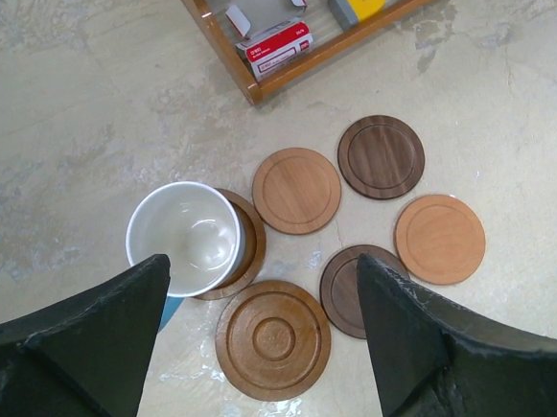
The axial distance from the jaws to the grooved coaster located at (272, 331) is 6.6 centimetres.
